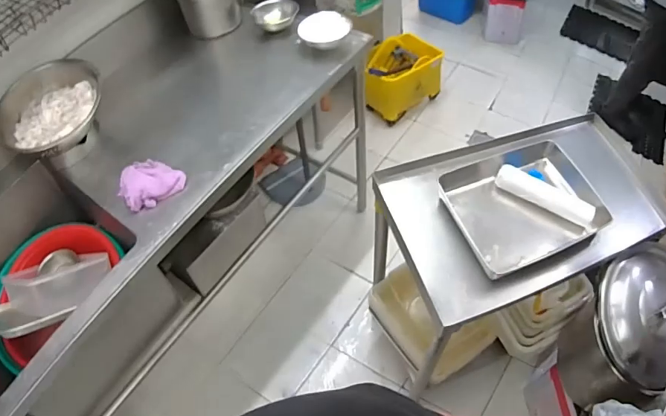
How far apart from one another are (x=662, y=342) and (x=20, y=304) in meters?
1.557

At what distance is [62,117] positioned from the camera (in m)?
1.085

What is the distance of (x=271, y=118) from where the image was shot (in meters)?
1.149

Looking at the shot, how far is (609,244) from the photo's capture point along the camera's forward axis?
0.947 meters

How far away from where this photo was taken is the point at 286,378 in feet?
5.275

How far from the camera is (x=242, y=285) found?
186.2cm

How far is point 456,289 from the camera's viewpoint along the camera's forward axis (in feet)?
2.969

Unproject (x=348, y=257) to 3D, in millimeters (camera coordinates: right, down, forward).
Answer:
(61, 199, 1849)

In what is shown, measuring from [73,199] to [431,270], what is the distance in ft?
3.187

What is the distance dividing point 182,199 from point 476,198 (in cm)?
68.4

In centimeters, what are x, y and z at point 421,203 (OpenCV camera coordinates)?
(20.3, -1.0, 103.6)

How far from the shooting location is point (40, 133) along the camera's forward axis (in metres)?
1.053

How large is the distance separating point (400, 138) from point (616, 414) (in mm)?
1823

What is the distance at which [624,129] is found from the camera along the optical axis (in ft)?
6.878

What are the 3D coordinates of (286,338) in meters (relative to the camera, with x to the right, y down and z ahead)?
(-0.174, 0.496, 1.692)

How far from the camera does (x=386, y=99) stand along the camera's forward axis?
84.90 inches

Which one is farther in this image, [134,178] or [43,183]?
[43,183]

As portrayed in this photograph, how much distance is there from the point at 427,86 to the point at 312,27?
1.072m

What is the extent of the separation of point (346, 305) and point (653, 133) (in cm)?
197.7
